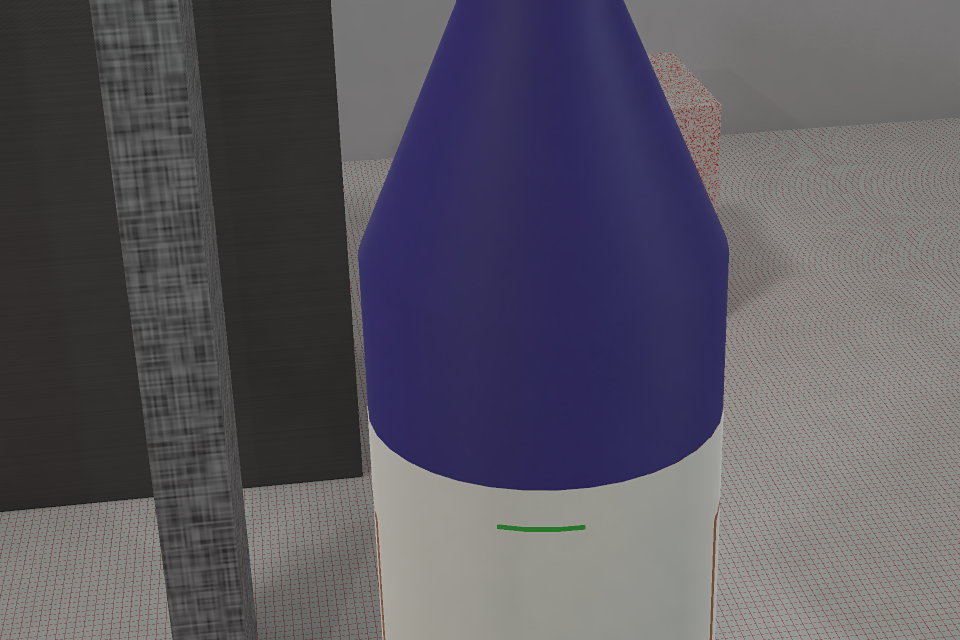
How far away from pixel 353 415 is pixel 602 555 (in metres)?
1.867

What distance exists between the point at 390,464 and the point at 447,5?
3021mm

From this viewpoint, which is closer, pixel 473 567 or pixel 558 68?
pixel 558 68

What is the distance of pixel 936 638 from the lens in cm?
186.5

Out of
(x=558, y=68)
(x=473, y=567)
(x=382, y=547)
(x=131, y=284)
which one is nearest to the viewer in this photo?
(x=558, y=68)

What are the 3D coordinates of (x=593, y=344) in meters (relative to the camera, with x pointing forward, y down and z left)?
(0.308, 0.005, -0.021)

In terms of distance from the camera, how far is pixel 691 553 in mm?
342

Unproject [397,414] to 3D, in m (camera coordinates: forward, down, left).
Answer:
(0.330, 0.019, 0.017)

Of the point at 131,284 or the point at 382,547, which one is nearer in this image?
the point at 382,547

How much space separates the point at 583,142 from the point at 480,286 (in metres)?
0.033

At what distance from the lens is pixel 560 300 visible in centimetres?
30.5

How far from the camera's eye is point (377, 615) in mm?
1936

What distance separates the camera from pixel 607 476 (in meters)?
0.321

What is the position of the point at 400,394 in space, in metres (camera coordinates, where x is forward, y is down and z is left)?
(0.327, 0.015, 0.016)

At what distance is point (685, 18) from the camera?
3364mm

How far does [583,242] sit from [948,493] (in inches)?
76.75

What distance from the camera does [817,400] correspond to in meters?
2.390

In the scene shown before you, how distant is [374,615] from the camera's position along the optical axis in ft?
6.353

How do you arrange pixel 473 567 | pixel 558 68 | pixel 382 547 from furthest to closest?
pixel 382 547 → pixel 473 567 → pixel 558 68

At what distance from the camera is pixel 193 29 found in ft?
5.197

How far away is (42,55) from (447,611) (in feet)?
5.602

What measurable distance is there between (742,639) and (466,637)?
5.220ft

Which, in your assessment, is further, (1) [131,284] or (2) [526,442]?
(1) [131,284]
